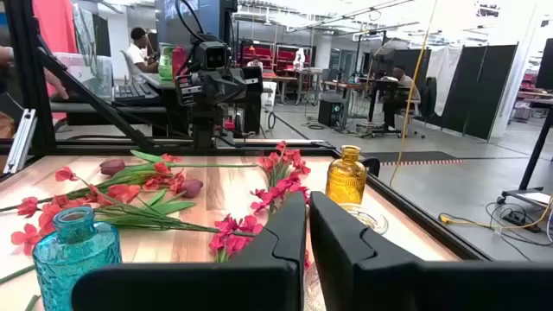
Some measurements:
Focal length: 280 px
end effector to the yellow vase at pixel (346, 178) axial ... 308mm
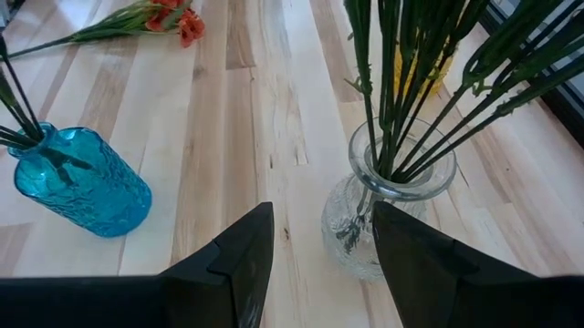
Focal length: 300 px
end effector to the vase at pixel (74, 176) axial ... 95mm
